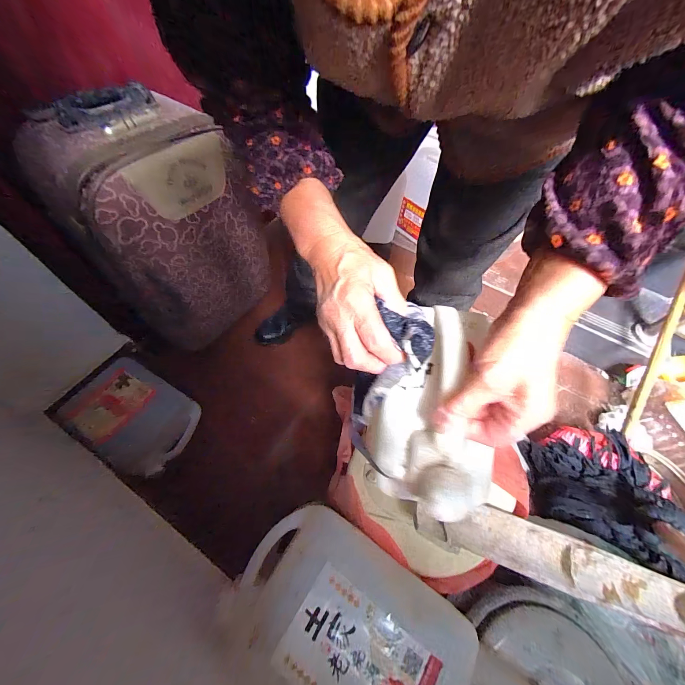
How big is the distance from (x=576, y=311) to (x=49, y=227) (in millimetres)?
823

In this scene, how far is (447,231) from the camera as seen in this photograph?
18.86 inches

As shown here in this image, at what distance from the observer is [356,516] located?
18.73 inches

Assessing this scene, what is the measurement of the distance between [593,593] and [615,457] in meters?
0.416

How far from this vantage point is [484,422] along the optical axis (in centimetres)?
24.8

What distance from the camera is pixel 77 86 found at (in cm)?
54.2

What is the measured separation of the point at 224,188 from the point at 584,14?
24.09 inches

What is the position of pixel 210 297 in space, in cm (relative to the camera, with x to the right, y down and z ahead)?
(-32.3, -11.1, 71.3)

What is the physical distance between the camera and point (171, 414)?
0.712m

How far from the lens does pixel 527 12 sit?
0.134 m

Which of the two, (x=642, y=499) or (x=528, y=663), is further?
(x=642, y=499)

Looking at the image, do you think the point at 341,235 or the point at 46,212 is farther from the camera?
the point at 46,212

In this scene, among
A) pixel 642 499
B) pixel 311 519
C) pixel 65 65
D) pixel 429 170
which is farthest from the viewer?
pixel 429 170

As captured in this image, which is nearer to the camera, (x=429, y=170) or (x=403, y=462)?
(x=403, y=462)

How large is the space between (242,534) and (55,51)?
1.029 metres

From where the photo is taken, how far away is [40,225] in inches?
21.03

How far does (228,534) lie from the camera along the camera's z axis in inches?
27.47

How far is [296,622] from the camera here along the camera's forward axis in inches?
12.29

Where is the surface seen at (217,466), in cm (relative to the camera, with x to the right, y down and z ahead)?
(-32.7, 32.2, 75.7)

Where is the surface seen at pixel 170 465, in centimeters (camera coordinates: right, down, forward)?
(-41.0, 29.4, 69.4)

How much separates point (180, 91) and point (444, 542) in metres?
1.012

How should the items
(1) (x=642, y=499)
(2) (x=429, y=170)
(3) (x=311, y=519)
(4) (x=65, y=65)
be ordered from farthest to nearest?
(2) (x=429, y=170) → (1) (x=642, y=499) → (4) (x=65, y=65) → (3) (x=311, y=519)

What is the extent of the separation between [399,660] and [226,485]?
1.900 ft
